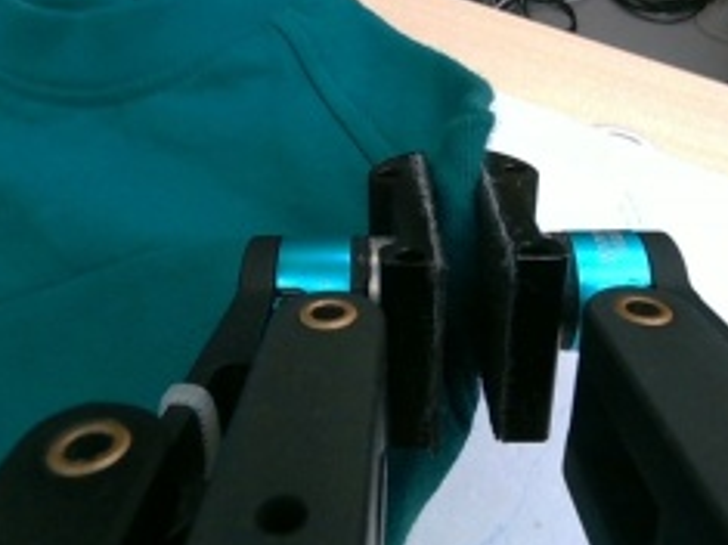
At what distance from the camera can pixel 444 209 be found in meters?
0.117

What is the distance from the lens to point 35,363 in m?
0.196

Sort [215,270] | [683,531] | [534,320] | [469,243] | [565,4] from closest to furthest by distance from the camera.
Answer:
1. [683,531]
2. [534,320]
3. [469,243]
4. [215,270]
5. [565,4]

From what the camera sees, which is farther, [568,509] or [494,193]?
[568,509]

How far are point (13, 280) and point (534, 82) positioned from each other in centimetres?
25.6

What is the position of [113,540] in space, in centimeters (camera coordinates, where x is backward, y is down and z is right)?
(-5.2, 2.0, -1.9)

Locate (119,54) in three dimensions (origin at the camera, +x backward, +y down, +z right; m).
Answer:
(-0.217, -0.070, -0.079)

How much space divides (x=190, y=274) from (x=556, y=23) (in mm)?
1301

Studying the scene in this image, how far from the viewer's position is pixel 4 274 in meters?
0.211

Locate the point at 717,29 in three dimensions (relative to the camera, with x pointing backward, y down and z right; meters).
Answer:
(-1.251, -0.470, 0.683)

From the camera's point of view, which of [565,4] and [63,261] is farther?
[565,4]

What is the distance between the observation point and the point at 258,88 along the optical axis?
212 mm

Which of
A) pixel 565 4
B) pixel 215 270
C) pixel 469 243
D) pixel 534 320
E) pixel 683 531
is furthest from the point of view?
pixel 565 4

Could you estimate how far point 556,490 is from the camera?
21.6 cm

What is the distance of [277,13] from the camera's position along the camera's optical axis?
21.3 centimetres

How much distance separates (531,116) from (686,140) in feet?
0.251

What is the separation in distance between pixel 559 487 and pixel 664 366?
16.5 centimetres

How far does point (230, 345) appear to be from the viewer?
82mm

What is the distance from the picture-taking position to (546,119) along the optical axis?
30.4cm

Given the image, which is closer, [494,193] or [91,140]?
[494,193]

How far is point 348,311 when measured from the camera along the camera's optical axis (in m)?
0.079

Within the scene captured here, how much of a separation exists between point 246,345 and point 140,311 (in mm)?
126

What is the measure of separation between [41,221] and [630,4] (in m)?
1.374
